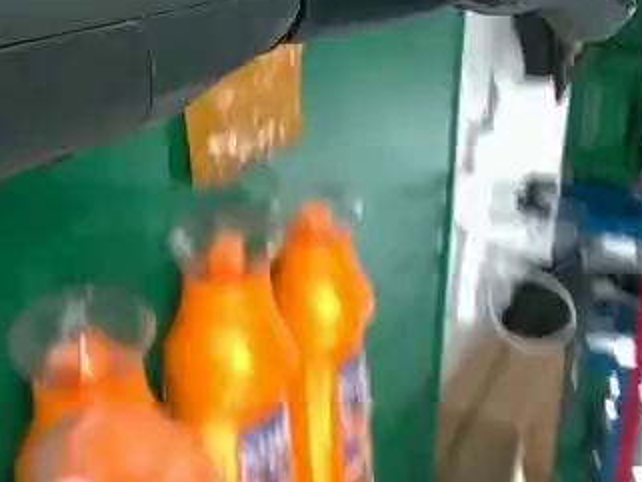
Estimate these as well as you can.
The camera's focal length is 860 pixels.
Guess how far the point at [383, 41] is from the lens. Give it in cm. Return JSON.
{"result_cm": 70.1}
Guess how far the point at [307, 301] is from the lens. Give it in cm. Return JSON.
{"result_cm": 55.6}
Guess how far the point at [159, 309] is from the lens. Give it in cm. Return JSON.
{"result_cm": 50.2}
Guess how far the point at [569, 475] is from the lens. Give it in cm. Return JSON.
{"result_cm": 288.1}
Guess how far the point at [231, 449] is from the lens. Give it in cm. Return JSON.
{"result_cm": 49.3}
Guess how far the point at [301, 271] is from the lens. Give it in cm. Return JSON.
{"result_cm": 55.6}
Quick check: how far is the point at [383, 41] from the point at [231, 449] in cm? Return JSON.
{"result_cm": 36.5}
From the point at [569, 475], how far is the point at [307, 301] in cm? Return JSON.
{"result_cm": 259.4}
